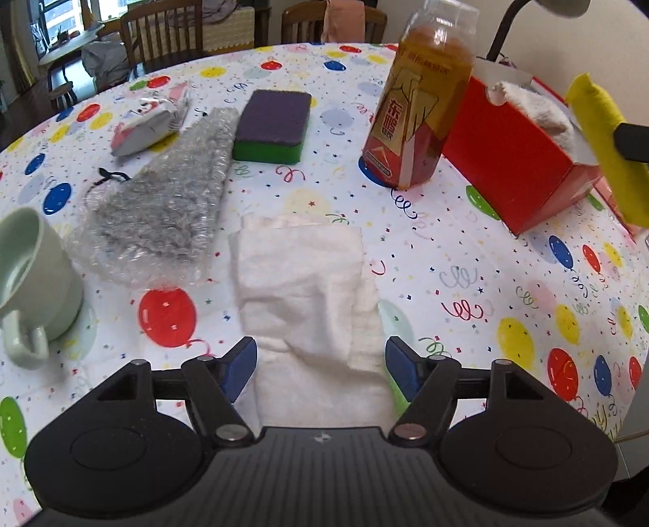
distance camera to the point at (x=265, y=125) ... 0.259 m.
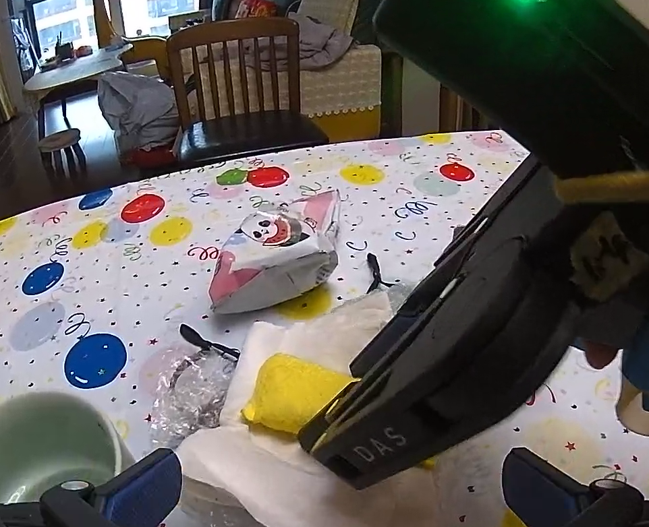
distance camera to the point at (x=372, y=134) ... 1.916 m.
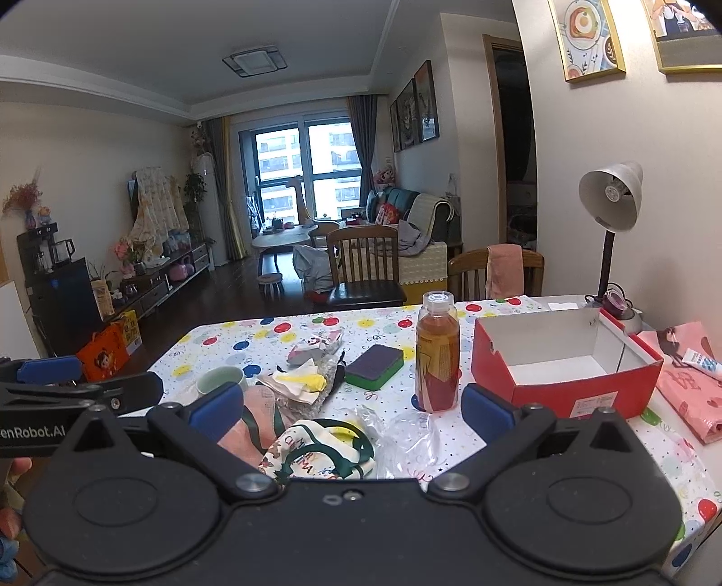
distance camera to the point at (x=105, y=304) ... 2.149 m.
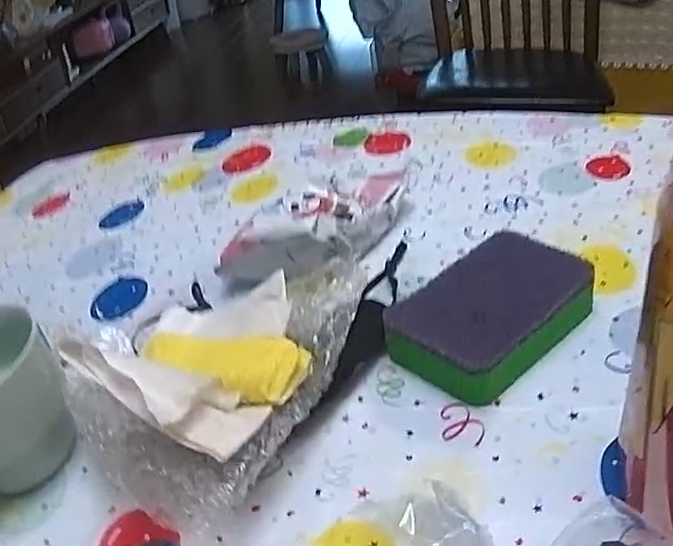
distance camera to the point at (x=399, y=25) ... 2.377 m.
